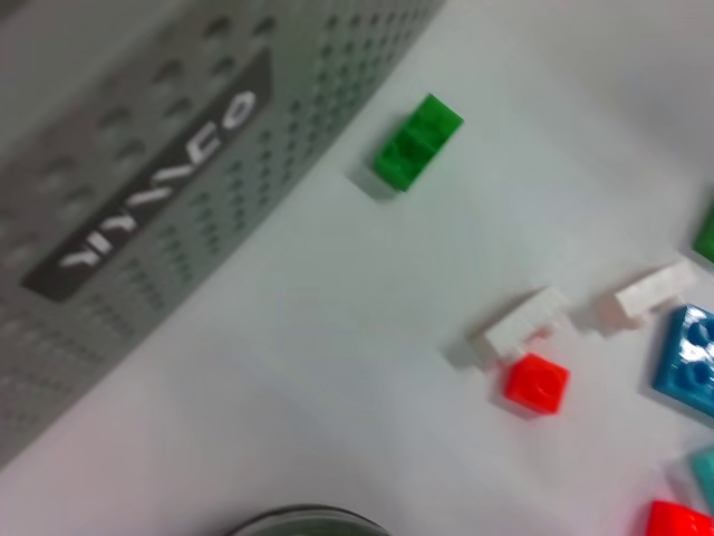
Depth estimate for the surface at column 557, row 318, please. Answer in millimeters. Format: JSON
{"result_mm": 243}

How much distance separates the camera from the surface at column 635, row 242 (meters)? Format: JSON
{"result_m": 0.255}

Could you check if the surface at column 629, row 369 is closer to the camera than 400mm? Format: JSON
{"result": true}

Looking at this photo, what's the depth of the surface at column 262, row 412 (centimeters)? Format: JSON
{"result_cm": 22.0}

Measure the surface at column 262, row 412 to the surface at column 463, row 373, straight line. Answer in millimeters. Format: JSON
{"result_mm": 69}

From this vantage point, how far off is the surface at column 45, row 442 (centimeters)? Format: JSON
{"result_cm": 20.9}

